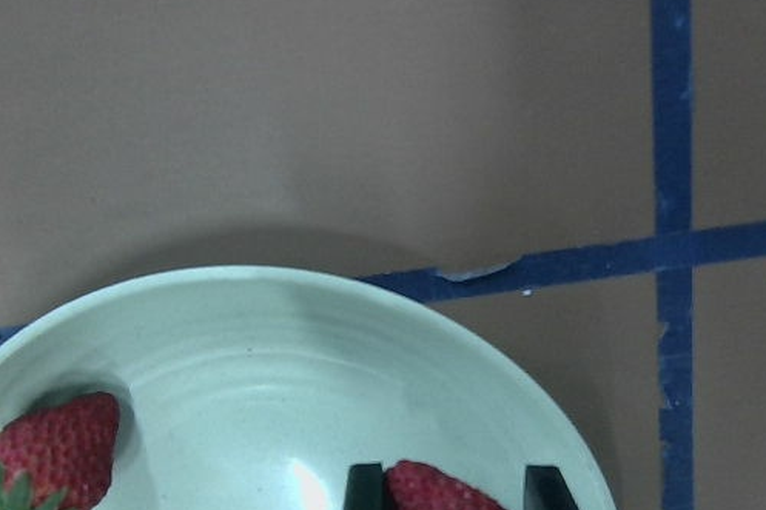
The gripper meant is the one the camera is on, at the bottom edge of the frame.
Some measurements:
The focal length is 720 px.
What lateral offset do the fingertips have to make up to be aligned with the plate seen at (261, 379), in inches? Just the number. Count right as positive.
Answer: -2.0
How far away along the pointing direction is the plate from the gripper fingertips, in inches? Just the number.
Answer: 1.6
